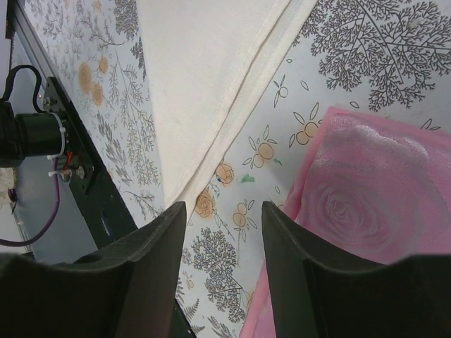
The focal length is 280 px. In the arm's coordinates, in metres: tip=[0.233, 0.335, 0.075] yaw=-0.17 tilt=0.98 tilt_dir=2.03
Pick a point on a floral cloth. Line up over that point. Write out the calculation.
Floral cloth: pixel (375, 56)
Where the gripper would land: (279, 191)
Error right in the image: about 0.056 m
Error up in the image: about 0.080 m
Image right, in the arm's axes = (cos(yaw), sin(yaw)) = (cos(-0.17), sin(-0.17)) = (0.986, -0.169)
Image up, in the arm's axes = (-sin(yaw), cos(yaw)) = (0.169, 0.986)
Move = error right * image right + error up * image up = 0.056 * (0.986, -0.169) + 0.080 * (0.169, 0.986) = (0.069, 0.069) m
New position = tip + move = (0.233, 0.335) + (0.069, 0.069) = (0.302, 0.404) m
Length of the move = sqrt(0.069^2 + 0.069^2) = 0.098 m
Lined up before the move (within 0.02 m)? 0.098 >= 0.02, so no
